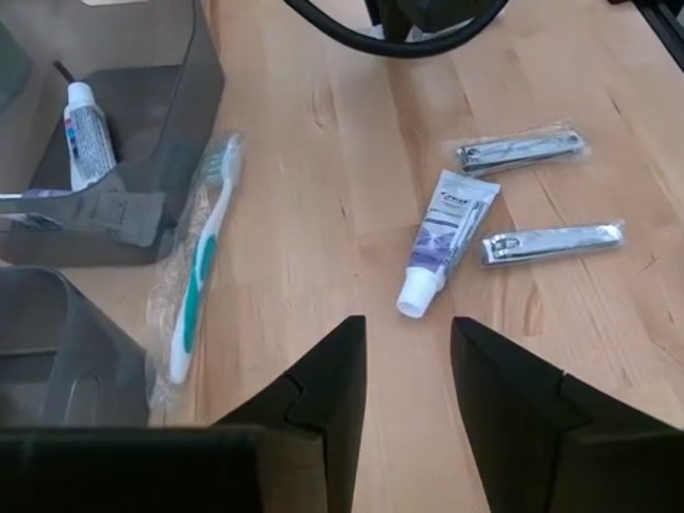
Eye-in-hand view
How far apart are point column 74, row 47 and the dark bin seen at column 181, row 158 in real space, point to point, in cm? About 16.7 cm apart.
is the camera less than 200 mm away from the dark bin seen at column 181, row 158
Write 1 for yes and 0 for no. 0
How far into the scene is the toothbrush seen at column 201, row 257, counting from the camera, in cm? Roughly 27.6 cm from the viewpoint.
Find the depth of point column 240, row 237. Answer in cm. Estimated at 28.6 cm.
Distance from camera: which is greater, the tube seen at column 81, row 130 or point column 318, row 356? The tube seen at column 81, row 130 is the more distant one.
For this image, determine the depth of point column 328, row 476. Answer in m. Looks like 0.065 m.
